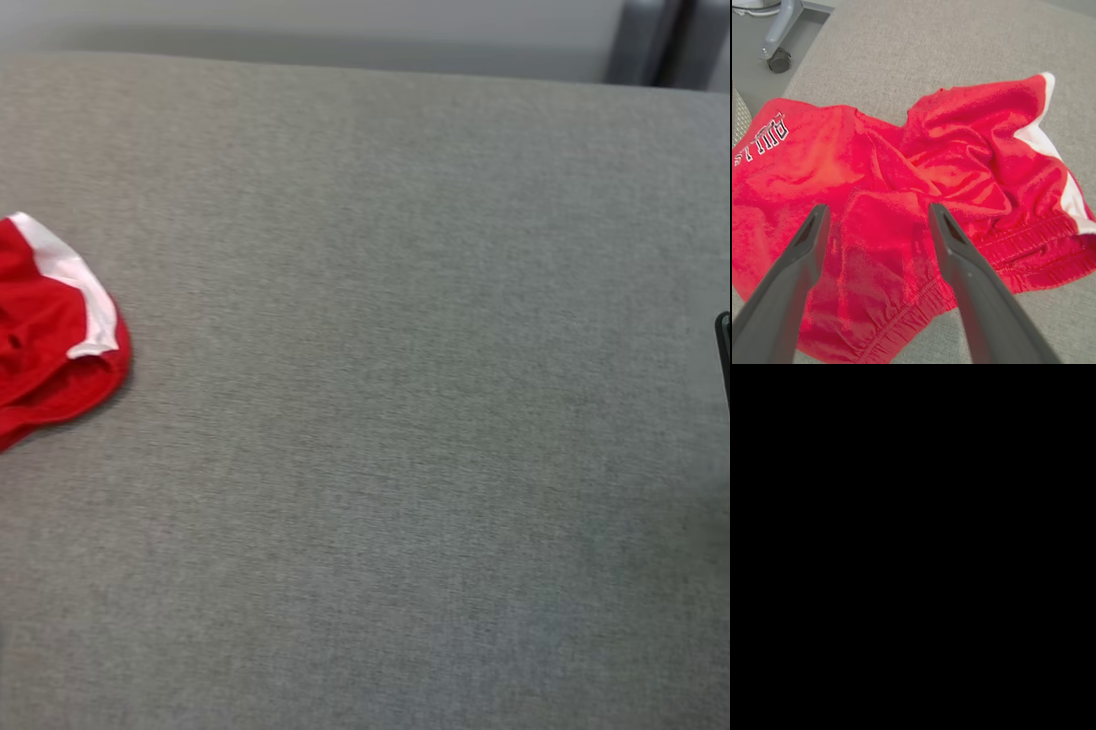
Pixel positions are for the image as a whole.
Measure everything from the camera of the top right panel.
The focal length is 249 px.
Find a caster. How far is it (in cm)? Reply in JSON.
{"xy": [779, 59], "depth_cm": 66.1}
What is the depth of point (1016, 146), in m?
0.177
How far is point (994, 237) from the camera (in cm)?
16.5
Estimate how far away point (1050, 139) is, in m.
0.203
